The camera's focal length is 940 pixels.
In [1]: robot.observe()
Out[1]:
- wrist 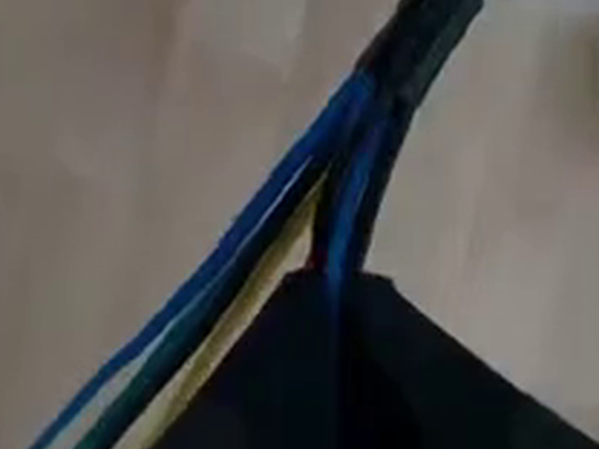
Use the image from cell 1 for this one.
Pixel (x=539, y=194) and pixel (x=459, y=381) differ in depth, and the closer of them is pixel (x=459, y=381).
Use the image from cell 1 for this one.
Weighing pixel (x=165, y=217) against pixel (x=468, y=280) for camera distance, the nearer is pixel (x=165, y=217).
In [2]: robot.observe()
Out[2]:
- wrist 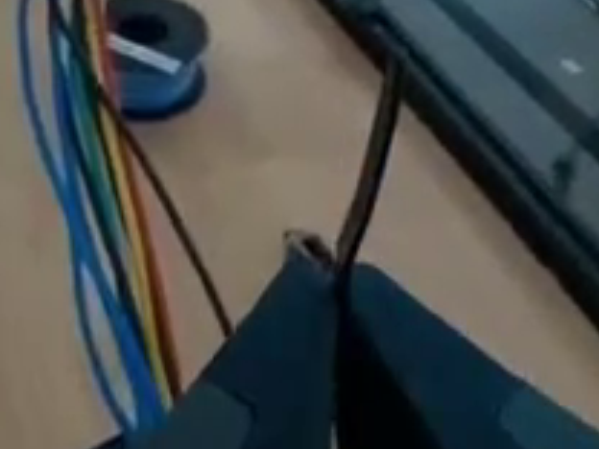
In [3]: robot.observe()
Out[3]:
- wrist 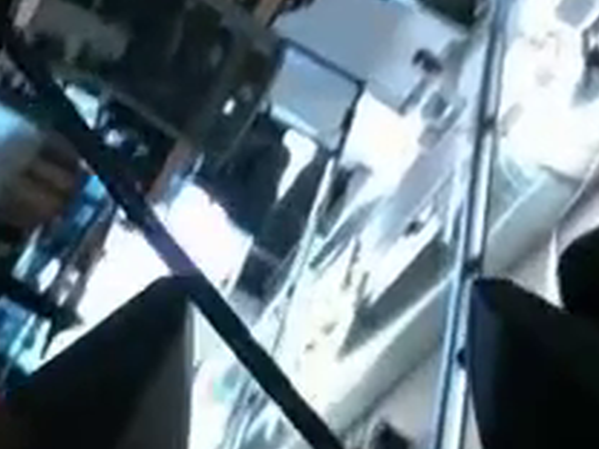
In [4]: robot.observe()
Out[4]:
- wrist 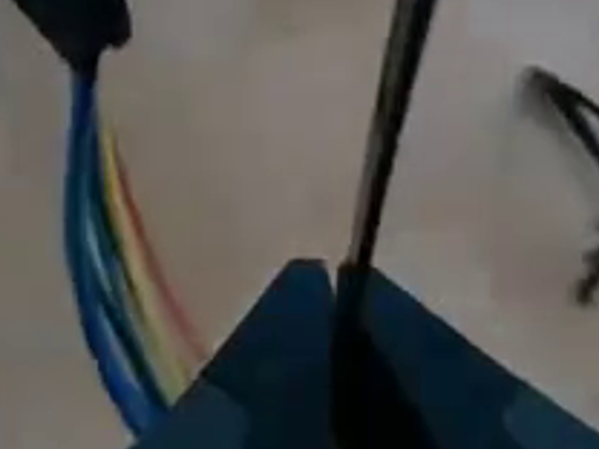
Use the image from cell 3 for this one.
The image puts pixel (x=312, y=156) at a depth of 483 cm.
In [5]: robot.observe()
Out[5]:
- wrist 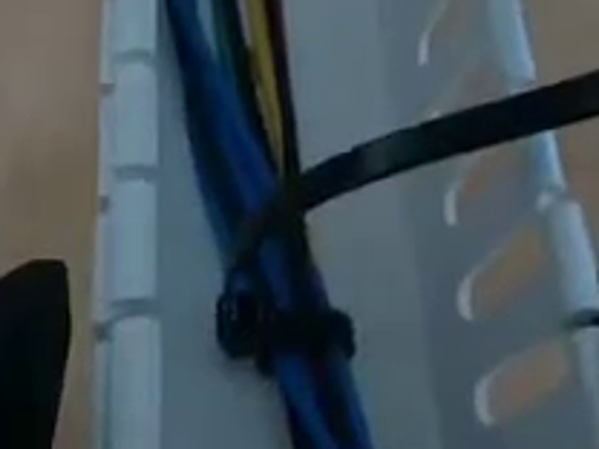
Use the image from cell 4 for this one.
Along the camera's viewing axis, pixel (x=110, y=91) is 36 cm out.
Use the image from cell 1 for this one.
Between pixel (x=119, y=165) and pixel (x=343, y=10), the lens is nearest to pixel (x=119, y=165).
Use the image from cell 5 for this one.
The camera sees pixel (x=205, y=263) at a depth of 15 cm.
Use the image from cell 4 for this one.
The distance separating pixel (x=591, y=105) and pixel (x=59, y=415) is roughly 24 cm.
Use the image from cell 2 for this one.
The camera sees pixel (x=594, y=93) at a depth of 191 cm.
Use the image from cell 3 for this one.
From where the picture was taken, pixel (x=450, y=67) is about 476 cm away.
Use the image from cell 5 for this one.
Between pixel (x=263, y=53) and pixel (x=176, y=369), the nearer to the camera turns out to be pixel (x=176, y=369).
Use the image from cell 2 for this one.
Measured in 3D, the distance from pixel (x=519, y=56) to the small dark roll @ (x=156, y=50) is 161 cm.
